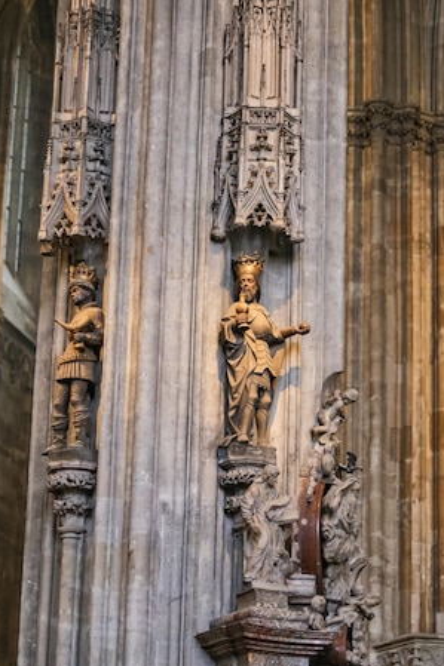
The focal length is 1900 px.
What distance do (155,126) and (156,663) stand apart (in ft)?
11.9

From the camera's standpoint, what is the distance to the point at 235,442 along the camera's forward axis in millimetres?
12229

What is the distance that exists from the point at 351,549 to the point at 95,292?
97.1 inches

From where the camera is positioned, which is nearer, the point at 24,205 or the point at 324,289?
the point at 324,289

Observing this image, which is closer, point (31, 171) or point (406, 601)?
point (406, 601)

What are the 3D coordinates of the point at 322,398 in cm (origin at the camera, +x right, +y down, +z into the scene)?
(67, 44, 1271)

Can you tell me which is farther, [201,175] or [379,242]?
[379,242]

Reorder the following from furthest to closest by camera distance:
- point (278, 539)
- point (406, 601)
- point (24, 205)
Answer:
1. point (24, 205)
2. point (406, 601)
3. point (278, 539)

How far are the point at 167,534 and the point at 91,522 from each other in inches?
22.4

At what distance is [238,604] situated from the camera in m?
11.9

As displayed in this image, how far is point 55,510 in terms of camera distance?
40.9ft

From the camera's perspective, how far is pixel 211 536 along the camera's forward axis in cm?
1218

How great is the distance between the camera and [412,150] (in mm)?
21450

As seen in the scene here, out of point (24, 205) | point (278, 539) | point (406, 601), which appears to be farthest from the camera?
point (24, 205)

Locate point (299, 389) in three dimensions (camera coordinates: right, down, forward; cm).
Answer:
(52, 38, 1269)

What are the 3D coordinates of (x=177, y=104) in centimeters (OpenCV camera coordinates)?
(-31, -157, 1302)

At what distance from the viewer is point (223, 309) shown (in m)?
12.7

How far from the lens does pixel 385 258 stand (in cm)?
2111

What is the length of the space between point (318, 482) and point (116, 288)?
187 cm

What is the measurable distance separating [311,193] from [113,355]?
71.1 inches

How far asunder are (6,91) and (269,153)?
46.2 ft

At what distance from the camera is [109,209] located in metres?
12.9

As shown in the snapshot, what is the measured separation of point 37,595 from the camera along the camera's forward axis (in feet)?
41.3
